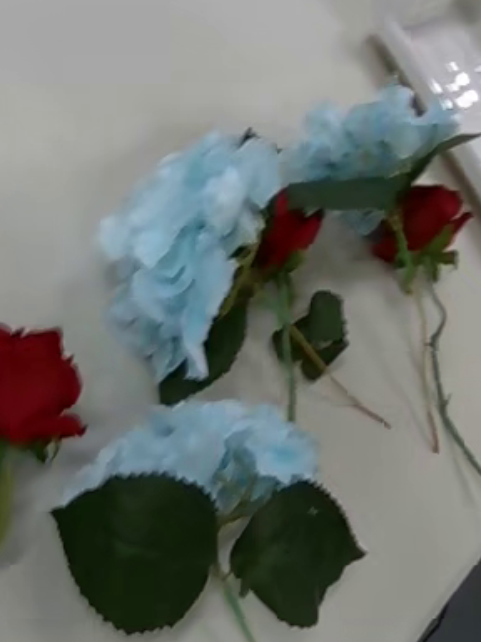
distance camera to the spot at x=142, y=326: 437 millimetres
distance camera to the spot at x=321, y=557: 395 millimetres
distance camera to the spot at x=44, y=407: 349 millimetres
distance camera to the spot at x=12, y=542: 359 millimetres
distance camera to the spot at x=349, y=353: 571 millimetres
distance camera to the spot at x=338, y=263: 606 millimetres
